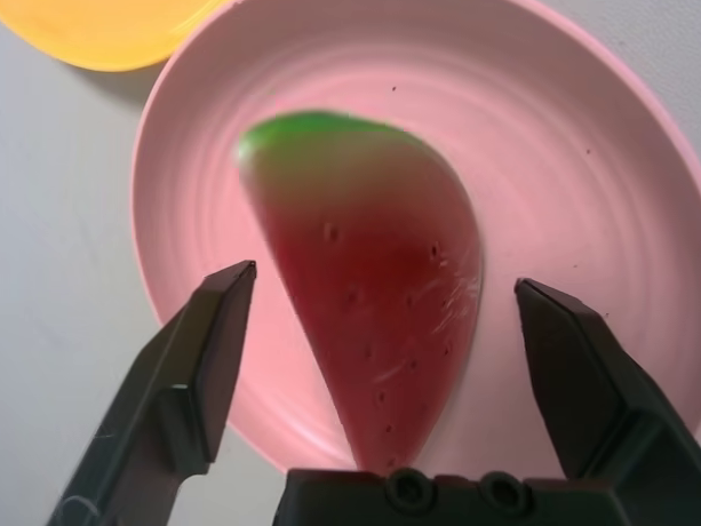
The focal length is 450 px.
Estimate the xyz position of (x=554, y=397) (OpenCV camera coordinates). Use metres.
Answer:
(0.045, 0.030, 0.100)

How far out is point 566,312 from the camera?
98mm

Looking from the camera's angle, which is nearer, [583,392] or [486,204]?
[583,392]

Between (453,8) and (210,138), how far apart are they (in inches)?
3.67

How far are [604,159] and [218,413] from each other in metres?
0.11

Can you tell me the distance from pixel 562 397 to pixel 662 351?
0.04 m

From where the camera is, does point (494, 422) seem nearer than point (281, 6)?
No

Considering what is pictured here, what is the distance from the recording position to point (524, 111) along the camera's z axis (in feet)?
0.38

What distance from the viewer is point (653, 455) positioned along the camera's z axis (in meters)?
0.07

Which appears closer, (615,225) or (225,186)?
(615,225)

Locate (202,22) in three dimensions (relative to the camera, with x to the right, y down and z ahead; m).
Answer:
(-0.043, -0.070, 0.131)

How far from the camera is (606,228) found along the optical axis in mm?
118

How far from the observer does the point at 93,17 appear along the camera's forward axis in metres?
0.16

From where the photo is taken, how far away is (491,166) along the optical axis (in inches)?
5.00

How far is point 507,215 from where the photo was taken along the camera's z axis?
0.13 metres

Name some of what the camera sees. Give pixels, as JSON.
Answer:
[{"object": "red watermelon wedge", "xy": [372, 294]}]

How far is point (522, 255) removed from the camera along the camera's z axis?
132mm
